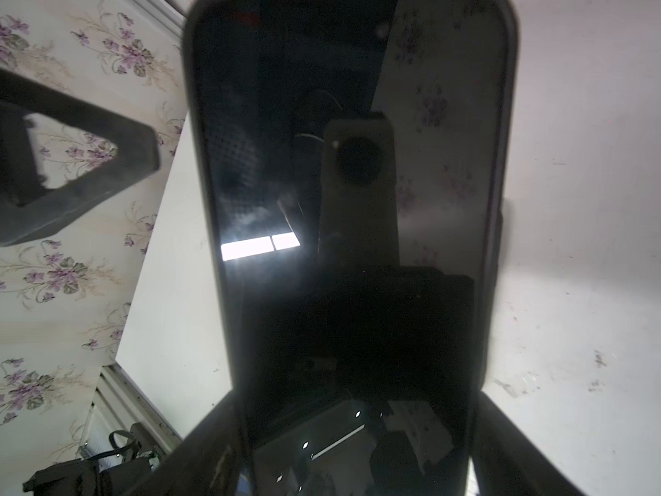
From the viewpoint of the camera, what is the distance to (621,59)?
0.202m

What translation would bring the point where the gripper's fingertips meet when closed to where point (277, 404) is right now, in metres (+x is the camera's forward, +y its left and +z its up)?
(-0.007, 0.024, 0.005)

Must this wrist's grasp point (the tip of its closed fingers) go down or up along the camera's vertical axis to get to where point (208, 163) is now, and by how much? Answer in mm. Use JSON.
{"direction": "up", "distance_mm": 69}

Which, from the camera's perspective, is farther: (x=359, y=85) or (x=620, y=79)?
(x=620, y=79)

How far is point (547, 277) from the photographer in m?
0.205

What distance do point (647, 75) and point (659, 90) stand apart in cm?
1.5

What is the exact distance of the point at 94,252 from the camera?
0.632 m

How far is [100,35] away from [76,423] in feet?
2.469

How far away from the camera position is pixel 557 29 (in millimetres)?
234

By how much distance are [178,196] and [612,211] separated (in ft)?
2.219

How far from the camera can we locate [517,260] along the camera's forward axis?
220 mm

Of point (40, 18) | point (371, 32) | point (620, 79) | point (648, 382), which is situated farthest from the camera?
point (40, 18)

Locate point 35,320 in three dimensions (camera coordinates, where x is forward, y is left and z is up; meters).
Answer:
(0.577, 0.561, -0.129)

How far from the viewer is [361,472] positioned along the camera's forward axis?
0.092m

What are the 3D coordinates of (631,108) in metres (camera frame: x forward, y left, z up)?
(0.193, -0.229, 0.099)

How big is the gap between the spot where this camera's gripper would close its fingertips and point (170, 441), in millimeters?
495

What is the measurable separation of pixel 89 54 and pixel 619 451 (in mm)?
916

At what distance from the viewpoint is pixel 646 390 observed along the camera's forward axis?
16.4cm

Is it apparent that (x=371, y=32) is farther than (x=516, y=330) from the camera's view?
No

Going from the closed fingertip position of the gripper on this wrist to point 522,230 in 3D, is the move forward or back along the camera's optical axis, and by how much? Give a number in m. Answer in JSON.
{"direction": "forward", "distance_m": 0.126}

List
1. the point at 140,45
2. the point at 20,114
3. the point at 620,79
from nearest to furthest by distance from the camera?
1. the point at 20,114
2. the point at 620,79
3. the point at 140,45

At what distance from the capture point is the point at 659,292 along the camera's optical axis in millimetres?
168

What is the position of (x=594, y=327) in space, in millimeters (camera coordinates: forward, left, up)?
(184, -187, -53)

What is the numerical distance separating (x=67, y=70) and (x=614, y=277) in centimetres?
86.2

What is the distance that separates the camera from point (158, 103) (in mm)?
682

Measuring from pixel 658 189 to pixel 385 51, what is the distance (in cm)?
24.3

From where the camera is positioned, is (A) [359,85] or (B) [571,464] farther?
(B) [571,464]
